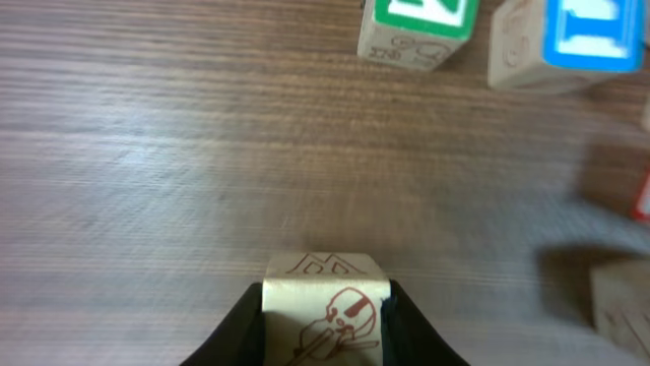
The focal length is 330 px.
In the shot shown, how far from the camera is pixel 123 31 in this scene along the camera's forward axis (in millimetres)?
123

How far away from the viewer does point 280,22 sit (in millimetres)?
125

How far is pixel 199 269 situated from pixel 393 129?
0.092 meters

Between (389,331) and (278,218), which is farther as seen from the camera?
(278,218)

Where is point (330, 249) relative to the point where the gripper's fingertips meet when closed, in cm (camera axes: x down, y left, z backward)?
(-0.8, -0.3, -3.3)

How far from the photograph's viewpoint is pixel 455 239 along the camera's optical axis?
130 mm

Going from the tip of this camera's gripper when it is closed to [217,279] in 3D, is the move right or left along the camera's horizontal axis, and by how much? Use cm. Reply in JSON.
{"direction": "left", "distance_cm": 4.1}

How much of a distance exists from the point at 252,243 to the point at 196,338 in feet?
0.141

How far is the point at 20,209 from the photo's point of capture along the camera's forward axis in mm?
123

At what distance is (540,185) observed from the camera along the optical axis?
0.131 m

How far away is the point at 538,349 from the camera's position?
13.3 cm

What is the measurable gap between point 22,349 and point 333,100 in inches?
5.98

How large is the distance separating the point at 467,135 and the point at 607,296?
0.267 feet

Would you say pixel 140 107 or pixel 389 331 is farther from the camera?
pixel 140 107

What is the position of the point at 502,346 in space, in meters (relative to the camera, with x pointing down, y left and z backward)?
(0.066, -0.071, -0.133)

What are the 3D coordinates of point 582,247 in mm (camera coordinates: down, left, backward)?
(26, -104, -133)

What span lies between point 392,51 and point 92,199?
4.87 inches

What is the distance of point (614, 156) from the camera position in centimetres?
13.2

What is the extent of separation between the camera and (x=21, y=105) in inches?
4.82

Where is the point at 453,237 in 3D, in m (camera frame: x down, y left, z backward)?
(0.021, -0.050, -0.130)

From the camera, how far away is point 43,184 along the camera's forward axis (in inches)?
4.86

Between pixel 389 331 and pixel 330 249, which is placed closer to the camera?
pixel 389 331

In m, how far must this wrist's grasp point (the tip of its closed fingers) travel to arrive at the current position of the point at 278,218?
0.042

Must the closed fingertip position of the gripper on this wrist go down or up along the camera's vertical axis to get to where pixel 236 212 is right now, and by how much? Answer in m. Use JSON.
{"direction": "up", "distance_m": 0.023}

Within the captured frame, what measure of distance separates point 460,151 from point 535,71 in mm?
37
